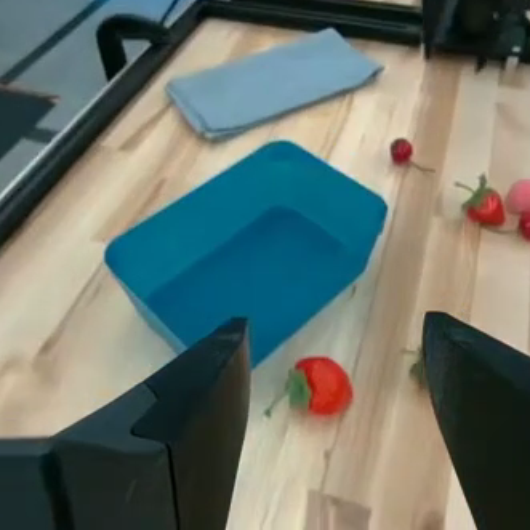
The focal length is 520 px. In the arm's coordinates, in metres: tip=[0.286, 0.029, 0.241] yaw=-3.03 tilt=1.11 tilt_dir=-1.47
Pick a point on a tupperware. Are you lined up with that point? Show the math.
Tupperware: pixel (252, 258)
Spot straight below the gripper: below the picture
Error right in the picture ≈ -0.036 m
Error up in the picture ≈ 0.238 m
Picture right, in the arm's axes = (cos(yaw), sin(yaw)) = (cos(-3.03), sin(-3.03)) = (-0.994, -0.111)
Picture up, in the arm's axes = (-sin(yaw), cos(yaw)) = (0.111, -0.994)
Move = error right × picture right + error up × picture up = -0.036 × (-0.994, -0.111) + 0.238 × (0.111, -0.994) = (0.062, -0.233) m
Target = tip + move = (0.286, 0.029) + (0.062, -0.233) = (0.348, -0.204) m
Length of the move = √(0.062² + (-0.233)²) = 0.241 m
Lined up (within 0.02 m)? 0.241 ≥ 0.02, so no
